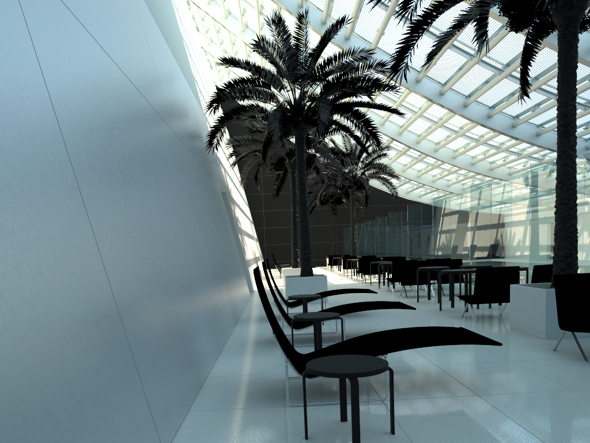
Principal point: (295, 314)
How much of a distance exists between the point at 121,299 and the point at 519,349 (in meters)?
4.68

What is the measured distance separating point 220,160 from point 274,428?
15.5m

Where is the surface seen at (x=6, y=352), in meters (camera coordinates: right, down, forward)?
(-1.06, 0.14, 1.84)

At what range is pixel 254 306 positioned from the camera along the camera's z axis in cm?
1198

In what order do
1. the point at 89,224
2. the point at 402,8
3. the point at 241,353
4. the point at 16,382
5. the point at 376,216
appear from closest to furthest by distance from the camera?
1. the point at 16,382
2. the point at 89,224
3. the point at 241,353
4. the point at 402,8
5. the point at 376,216

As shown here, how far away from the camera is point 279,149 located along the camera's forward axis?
1053 centimetres

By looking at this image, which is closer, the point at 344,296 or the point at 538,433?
the point at 538,433

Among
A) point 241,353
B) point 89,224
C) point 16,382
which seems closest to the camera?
point 16,382

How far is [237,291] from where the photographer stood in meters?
11.1

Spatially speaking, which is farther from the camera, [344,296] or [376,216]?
[376,216]

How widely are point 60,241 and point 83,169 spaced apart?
868 mm

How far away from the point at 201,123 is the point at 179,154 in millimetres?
6617

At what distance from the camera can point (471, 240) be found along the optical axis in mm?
12001

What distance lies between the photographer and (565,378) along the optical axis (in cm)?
465

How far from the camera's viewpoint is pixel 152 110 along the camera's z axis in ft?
21.2

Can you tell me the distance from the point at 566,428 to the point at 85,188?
355cm

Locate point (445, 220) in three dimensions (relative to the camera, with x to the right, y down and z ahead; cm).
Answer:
(442, -277, 1474)

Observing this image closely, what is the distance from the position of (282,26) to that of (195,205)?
518cm

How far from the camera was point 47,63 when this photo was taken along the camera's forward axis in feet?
10.1

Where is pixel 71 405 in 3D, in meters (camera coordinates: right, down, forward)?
(-0.99, 0.40, 2.22)

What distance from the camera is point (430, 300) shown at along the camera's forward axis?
11655mm

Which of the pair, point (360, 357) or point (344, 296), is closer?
point (360, 357)

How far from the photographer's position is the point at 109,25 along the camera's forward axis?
5.20 meters
